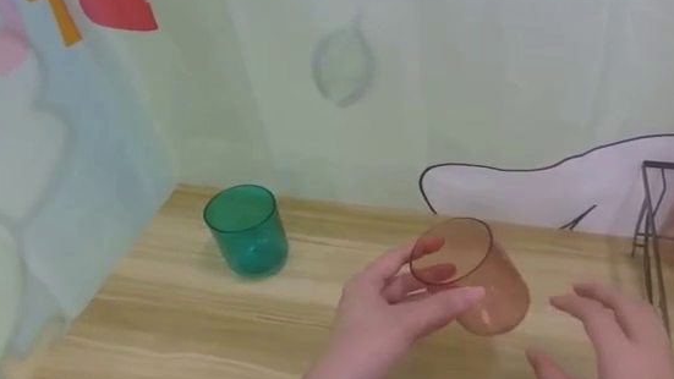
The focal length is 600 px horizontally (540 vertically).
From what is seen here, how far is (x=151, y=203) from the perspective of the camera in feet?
2.494

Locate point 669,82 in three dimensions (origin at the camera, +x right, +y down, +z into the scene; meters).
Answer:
(0.305, -0.108, 0.506)

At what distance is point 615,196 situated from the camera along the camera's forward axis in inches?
24.88

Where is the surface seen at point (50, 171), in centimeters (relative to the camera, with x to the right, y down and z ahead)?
(-25.8, -2.0, 59.5)

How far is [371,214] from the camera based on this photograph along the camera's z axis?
75.1 centimetres

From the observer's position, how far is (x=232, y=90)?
663mm

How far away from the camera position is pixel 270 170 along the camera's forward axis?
2.420 feet

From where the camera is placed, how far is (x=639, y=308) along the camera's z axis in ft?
1.315

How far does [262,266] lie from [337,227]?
0.436ft

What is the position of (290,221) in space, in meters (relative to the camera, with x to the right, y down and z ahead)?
(-0.057, 0.044, 0.784)

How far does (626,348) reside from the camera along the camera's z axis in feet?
1.224

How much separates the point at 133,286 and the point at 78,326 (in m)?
0.063

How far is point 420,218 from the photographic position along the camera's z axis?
2.415 feet

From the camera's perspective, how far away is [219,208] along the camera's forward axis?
638mm
